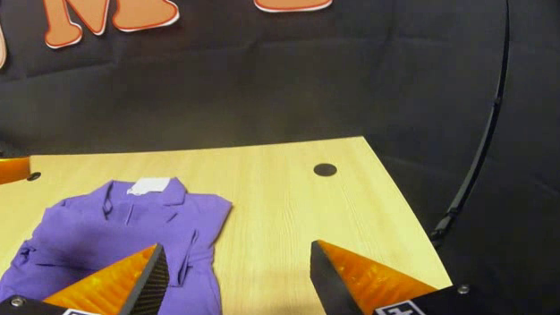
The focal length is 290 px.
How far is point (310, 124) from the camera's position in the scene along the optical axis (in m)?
0.719

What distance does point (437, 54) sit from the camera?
56.4 centimetres

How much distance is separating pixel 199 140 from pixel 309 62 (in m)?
0.360

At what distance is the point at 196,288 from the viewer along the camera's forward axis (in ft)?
1.190

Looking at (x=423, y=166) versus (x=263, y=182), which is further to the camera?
(x=423, y=166)

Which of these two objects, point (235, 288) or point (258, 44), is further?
point (258, 44)

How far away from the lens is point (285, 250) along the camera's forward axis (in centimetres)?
44.4

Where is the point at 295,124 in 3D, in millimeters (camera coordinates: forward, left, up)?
(715, -40, 91)

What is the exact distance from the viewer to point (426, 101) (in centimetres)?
64.6

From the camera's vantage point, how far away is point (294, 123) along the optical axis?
2.329ft

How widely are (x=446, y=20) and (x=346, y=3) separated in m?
0.254

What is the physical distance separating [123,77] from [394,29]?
0.622m

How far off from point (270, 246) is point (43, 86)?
71.1cm

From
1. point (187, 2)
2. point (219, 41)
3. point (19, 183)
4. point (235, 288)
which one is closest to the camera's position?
point (235, 288)

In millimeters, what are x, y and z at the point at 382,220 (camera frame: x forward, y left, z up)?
(488, -187, -130)

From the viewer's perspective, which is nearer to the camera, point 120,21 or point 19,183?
point 120,21

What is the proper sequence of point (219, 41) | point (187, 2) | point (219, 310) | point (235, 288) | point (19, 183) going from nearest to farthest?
point (219, 310)
point (235, 288)
point (187, 2)
point (219, 41)
point (19, 183)

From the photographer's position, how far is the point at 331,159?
2.262 ft

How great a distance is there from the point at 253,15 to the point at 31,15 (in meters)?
0.534

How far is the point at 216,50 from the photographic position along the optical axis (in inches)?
21.40

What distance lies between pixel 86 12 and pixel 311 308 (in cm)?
73.1

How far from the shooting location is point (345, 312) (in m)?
0.098

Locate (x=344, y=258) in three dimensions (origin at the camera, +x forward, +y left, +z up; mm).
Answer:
(133, -34, -57)
